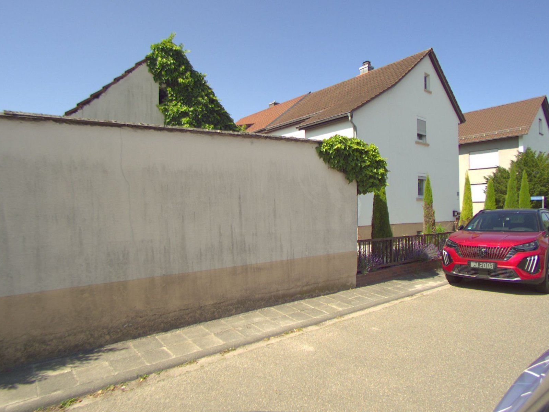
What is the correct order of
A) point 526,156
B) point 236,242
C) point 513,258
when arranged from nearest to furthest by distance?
1. point 236,242
2. point 513,258
3. point 526,156

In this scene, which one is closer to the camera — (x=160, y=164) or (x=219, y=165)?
(x=160, y=164)

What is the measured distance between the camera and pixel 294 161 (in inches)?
226

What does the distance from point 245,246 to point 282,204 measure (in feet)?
3.16

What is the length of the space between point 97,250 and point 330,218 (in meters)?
3.92

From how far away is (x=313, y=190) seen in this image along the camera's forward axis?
600 cm

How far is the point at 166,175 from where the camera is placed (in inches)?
169

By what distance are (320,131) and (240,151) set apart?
34.1ft

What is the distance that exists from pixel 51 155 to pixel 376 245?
6372 mm

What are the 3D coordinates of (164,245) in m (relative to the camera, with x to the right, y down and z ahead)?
(-1.39, 0.48, 4.24)

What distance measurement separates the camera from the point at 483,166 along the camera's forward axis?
96.9 ft

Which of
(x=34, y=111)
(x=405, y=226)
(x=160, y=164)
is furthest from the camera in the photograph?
(x=405, y=226)

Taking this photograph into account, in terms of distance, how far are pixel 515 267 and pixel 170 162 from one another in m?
6.07

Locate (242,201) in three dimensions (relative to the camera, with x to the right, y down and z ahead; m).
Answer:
(-0.49, -0.06, 5.03)

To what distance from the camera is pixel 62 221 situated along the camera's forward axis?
3549 mm

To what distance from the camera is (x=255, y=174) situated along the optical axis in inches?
205

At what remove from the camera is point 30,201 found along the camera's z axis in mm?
3356

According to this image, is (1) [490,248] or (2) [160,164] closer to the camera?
(2) [160,164]

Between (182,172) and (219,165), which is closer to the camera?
(182,172)

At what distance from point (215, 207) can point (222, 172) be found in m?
0.50

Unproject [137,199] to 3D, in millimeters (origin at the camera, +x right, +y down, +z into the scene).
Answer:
(-1653, -74, 4040)

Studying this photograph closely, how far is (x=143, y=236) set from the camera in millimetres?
4096

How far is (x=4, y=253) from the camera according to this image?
320cm
